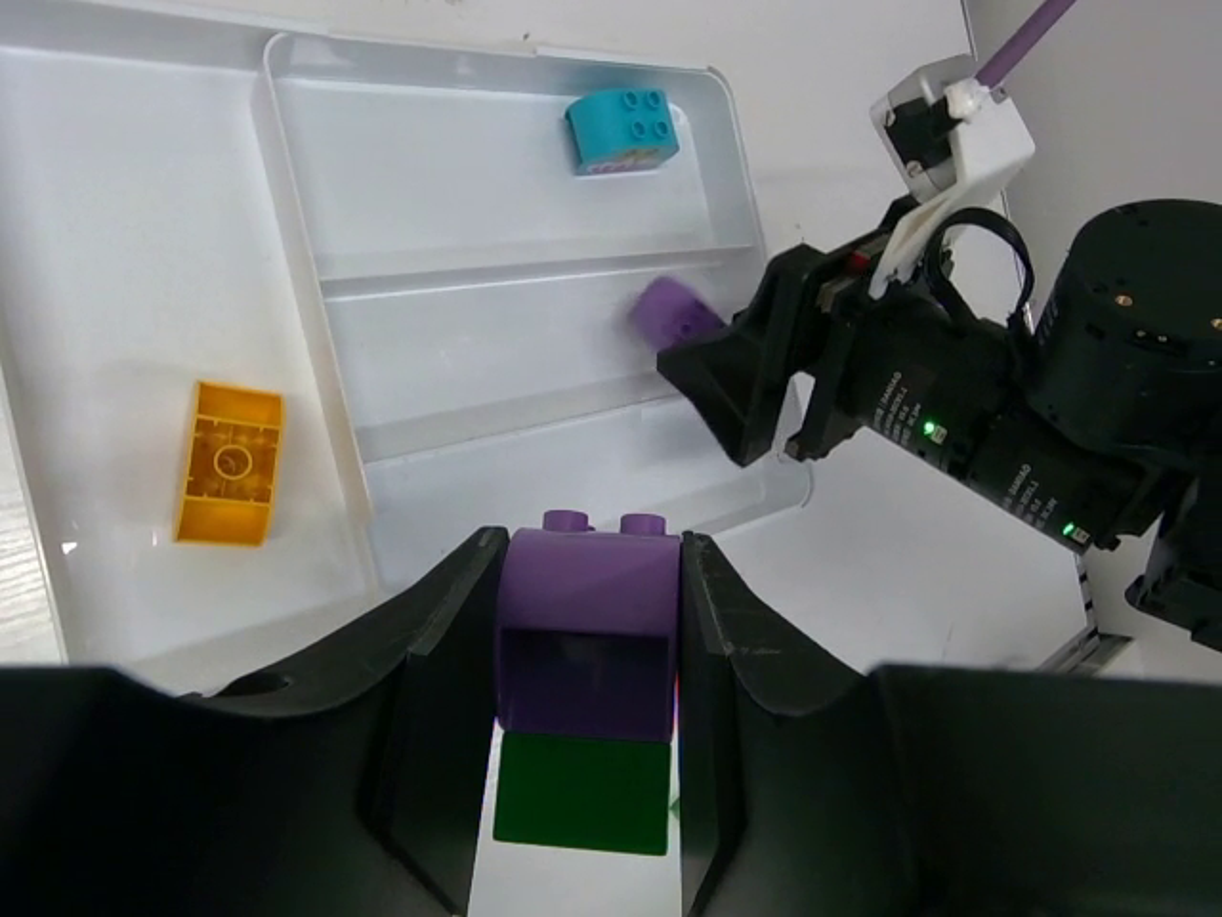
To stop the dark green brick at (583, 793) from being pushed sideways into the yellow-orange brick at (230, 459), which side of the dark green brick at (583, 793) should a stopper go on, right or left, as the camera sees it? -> Left
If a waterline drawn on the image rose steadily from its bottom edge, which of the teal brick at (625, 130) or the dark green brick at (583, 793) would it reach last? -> The teal brick
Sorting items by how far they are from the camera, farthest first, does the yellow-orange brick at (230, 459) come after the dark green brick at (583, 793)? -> No
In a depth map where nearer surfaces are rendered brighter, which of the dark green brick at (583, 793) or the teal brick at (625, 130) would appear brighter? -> The dark green brick
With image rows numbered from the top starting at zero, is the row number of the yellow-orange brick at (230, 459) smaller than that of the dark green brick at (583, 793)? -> Yes
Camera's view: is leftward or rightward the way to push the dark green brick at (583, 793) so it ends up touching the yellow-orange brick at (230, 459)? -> Leftward
